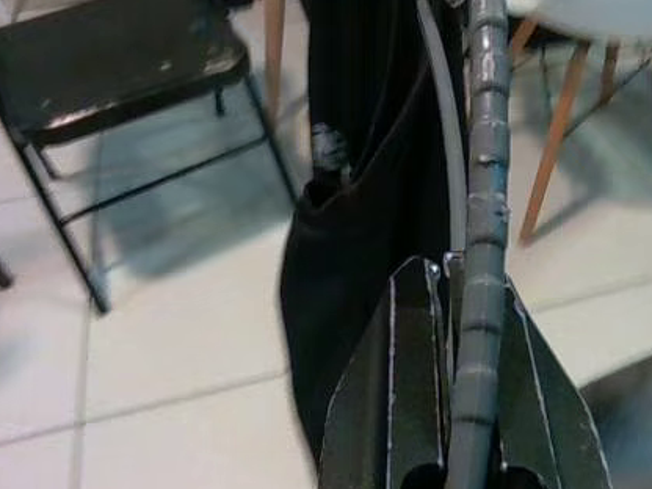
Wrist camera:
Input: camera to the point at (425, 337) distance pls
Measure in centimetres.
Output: Maybe 7.9cm.
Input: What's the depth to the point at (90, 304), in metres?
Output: 1.117m, roughly.
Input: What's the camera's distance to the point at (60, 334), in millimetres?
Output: Depth: 1075mm.
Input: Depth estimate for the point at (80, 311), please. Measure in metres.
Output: Somewhere near 1.109m.
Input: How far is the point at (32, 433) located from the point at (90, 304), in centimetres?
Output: 22.6cm or so.
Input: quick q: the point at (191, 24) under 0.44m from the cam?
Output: no
